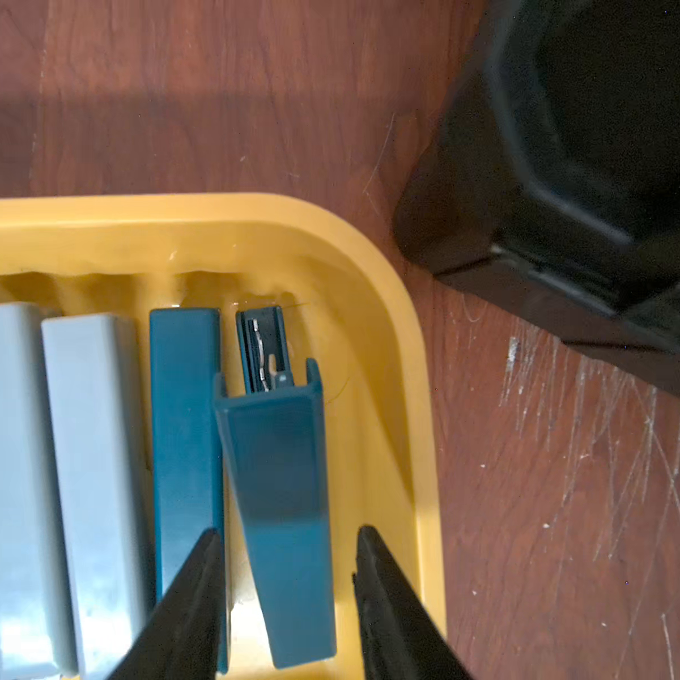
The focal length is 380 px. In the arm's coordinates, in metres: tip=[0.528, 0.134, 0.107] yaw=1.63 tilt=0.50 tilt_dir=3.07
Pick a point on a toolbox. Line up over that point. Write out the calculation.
Toolbox: pixel (279, 500)
Going straight down, the gripper lands at: (291, 509)
Gap right in the image ≈ -0.004 m
Gap up in the image ≈ 0.003 m
Image right, in the arm's axes = (cos(yaw), sin(yaw)) = (cos(1.63), sin(1.63)) = (-0.059, 0.998)
Image up, in the arm's axes = (-sin(yaw), cos(yaw)) = (-0.998, -0.059)
Move = gap right × image right + gap up × image up = -0.004 × (-0.059, 0.998) + 0.003 × (-0.998, -0.059) = (-0.003, -0.004) m
Goal = tip + move = (0.528, 0.134) + (-0.003, -0.004) = (0.525, 0.130) m
Distance to move = √((-0.003)² + (-0.004)²) = 0.005 m
Lined up already (within 0.02 m)? 0.005 < 0.02, so yes
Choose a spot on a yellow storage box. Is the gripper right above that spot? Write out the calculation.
Yellow storage box: pixel (120, 224)
Going straight down, the gripper lands at: (291, 509)
Gap right in the image ≈ -0.051 m
Gap up in the image ≈ 0.081 m
Image right, in the arm's axes = (cos(yaw), sin(yaw)) = (cos(1.63), sin(1.63)) = (-0.059, 0.998)
Image up, in the arm's axes = (-sin(yaw), cos(yaw)) = (-0.998, -0.059)
Move = gap right × image right + gap up × image up = -0.051 × (-0.059, 0.998) + 0.081 × (-0.998, -0.059) = (-0.078, -0.056) m
Goal = tip + move = (0.528, 0.134) + (-0.078, -0.056) = (0.450, 0.078) m
Distance to move = √((-0.078)² + (-0.056)²) = 0.096 m
Lined up (within 0.02 m)? 0.096 ≥ 0.02, so no
